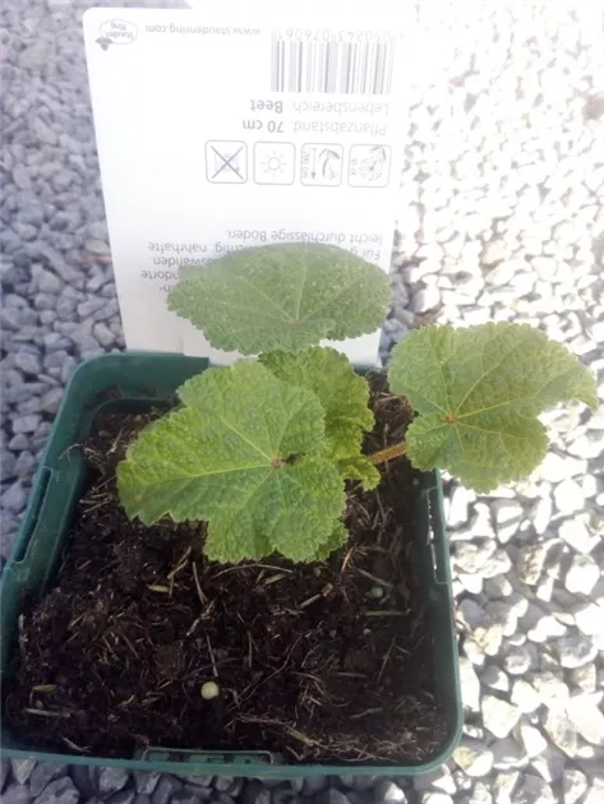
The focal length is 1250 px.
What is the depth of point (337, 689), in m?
0.32
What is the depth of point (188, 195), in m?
0.33
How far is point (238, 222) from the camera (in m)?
0.33
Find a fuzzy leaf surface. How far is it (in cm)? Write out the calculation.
Location: (238, 466)
Endpoints: (138, 440), (342, 494)
Size in pixels = sqrt((342 - 138)^2 + (494 - 440)^2) = 211 px
True size ≈ 4.9 cm
Depth = focal length * true size / size in pixels = 1250 * 4.9 / 211 = 29.0 cm
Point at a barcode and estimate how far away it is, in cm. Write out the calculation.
Location: (331, 67)
Endpoints: (271, 65), (391, 68)
Size in pixels = sqrt((391 - 271)^2 + (68 - 65)^2) = 120 px
True size ≈ 2.9 cm
Depth = focal length * true size / size in pixels = 1250 * 2.9 / 120 = 30.2 cm
